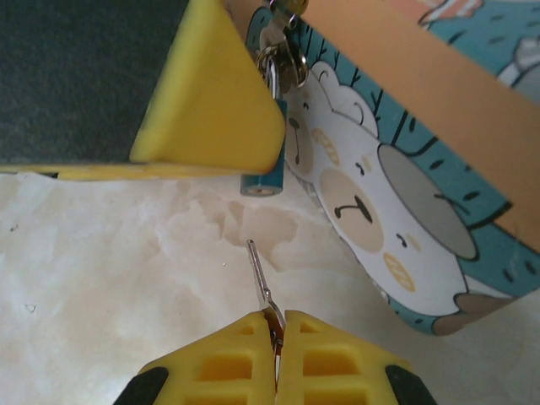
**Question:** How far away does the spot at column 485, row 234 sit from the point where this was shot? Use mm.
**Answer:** It's 60 mm away.

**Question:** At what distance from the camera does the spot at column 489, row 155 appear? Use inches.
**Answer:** The camera is 2.1 in from the spot at column 489, row 155.

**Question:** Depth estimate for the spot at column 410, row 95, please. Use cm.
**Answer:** Around 6.2 cm.

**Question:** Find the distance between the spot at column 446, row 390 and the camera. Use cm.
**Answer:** Somewhere near 11.8 cm.

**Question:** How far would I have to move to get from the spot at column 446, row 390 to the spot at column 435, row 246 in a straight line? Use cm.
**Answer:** Just about 7.9 cm.

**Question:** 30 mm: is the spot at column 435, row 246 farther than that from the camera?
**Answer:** Yes.

